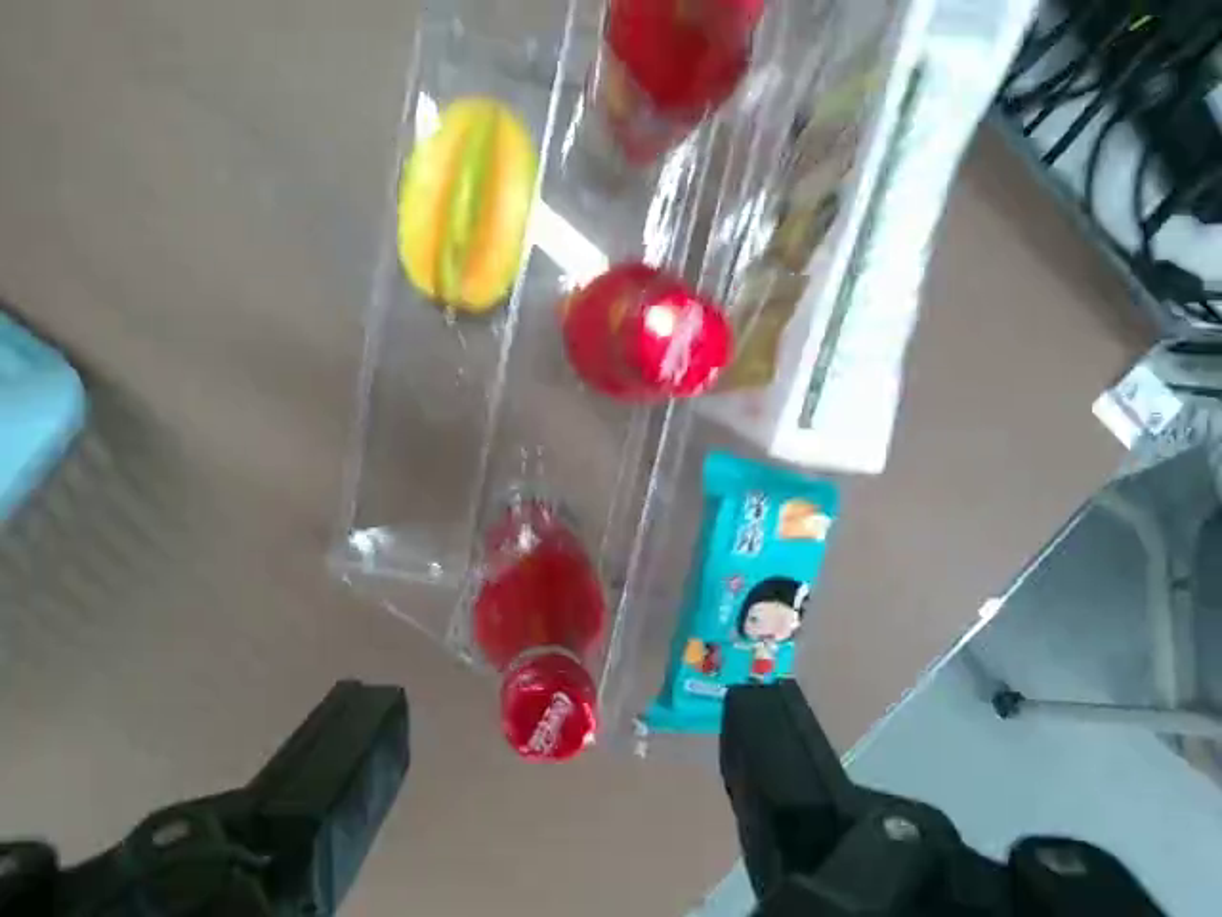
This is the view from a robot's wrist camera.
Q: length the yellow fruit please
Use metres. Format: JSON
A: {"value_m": 0.104}
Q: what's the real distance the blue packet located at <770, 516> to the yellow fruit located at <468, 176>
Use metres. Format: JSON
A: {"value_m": 0.219}
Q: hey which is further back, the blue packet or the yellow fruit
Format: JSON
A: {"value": "yellow fruit"}
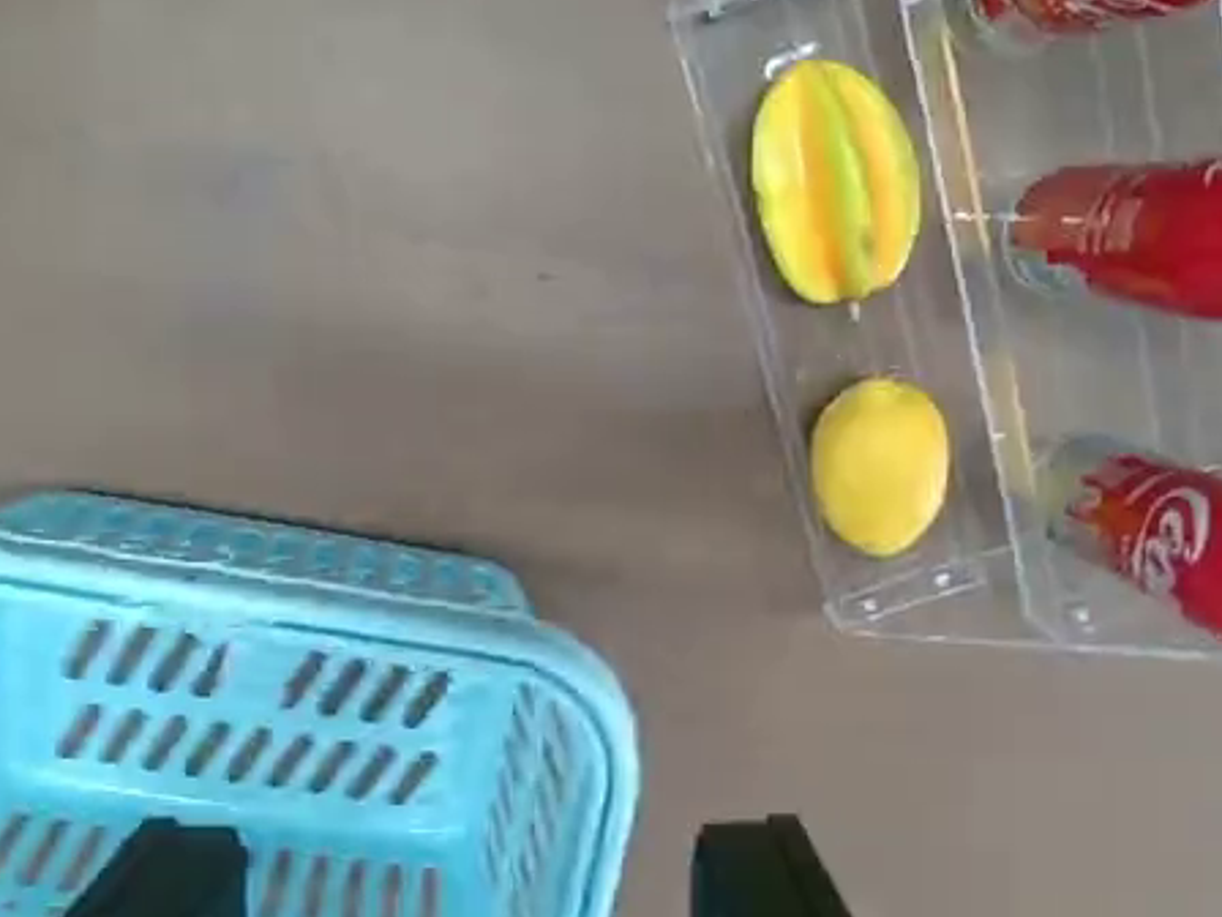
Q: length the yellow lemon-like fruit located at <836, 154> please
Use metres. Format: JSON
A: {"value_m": 0.103}
